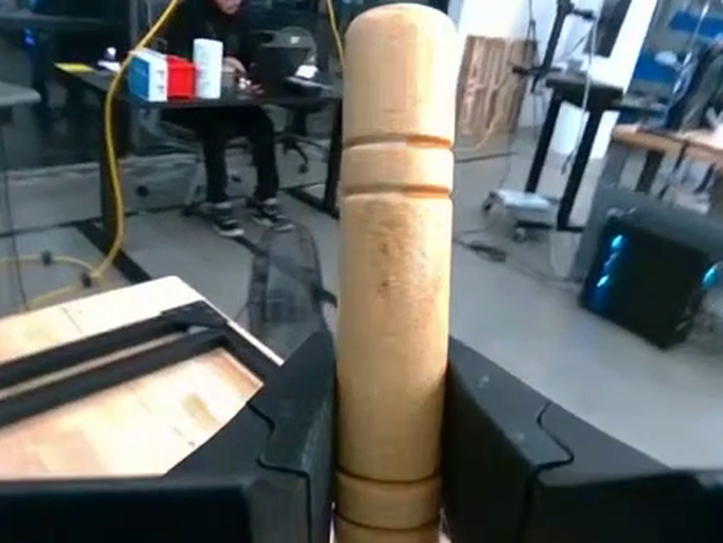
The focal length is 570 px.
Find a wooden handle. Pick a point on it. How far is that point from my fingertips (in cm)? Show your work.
Where the fingertips would meet: pixel (389, 353), depth ≈ 10.9 cm
Wooden handle: pixel (404, 46), depth ≈ 8.2 cm
Forward = object depth - fingertip depth = 8.2 - 10.9 = -2.7 cm
Right of the fingertips ≈ 0.0 cm
Down from the fingertips ≈ -4.9 cm
Distance = √(forward² + right² + down²) = √((-2.7)² + 0.0² + (-4.9)²) = 5.6 cm
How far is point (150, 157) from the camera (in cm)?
369.2
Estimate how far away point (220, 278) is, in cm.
261.0
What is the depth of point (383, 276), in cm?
8.4
